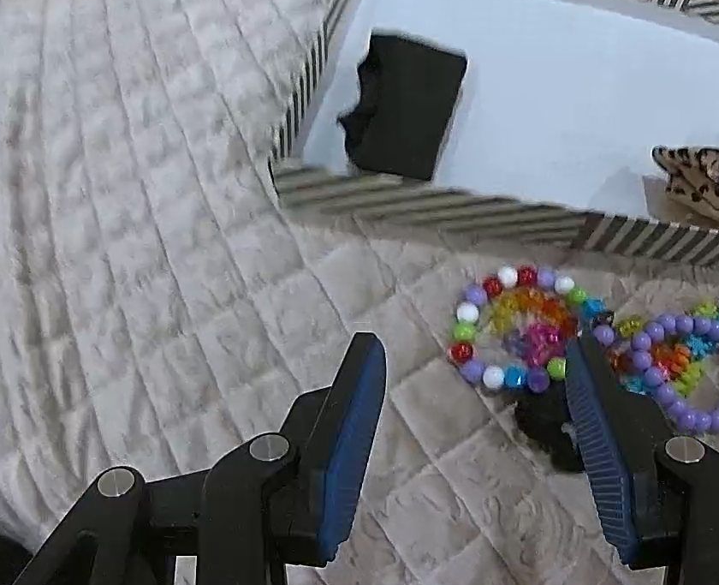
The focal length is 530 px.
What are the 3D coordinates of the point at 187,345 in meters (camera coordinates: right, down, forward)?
(-0.077, 0.025, 0.227)

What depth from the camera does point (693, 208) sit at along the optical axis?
238mm

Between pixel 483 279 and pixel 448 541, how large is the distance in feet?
0.39

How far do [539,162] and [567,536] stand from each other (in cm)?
18.8

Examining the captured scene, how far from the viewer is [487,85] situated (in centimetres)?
28.8

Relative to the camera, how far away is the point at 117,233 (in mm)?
256

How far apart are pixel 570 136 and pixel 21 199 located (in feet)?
1.06

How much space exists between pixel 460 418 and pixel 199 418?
0.355 feet

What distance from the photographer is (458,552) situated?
0.19 meters

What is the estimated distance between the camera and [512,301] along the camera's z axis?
227mm

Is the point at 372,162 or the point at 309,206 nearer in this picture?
the point at 372,162

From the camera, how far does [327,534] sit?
7.4cm

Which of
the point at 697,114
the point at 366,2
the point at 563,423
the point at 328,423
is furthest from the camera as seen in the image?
the point at 366,2

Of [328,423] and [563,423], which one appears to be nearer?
[328,423]

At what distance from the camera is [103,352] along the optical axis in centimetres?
22.6

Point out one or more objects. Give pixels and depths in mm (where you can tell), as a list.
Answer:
- striped tray [446, 203]: 225 mm
- black cloth [407, 111]: 237 mm
- black scrunchie [549, 424]: 191 mm
- purple bead bracelet [703, 373]
- multicolour bead bracelet [514, 325]

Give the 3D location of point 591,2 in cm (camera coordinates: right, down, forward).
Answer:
(16.5, -21.5, 32.0)

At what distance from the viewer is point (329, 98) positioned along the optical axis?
0.939 ft
